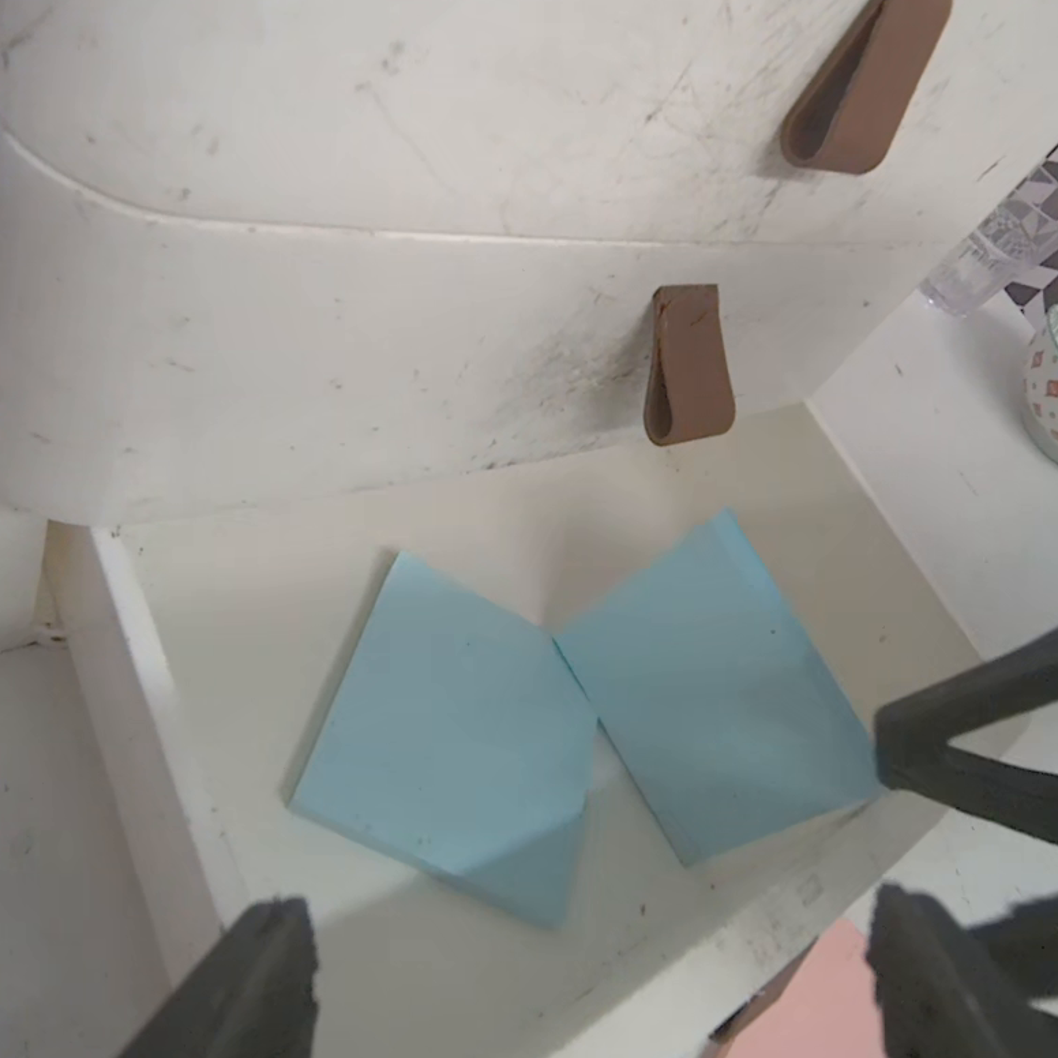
The light blue note at pixel <453, 751> width?
Options: 0.044m | 0.081m | 0.024m
Answer: 0.081m
Could you estimate how far the light blue note at pixel <453, 751> is from the camera?
Options: 0.135m | 0.267m
Answer: 0.267m
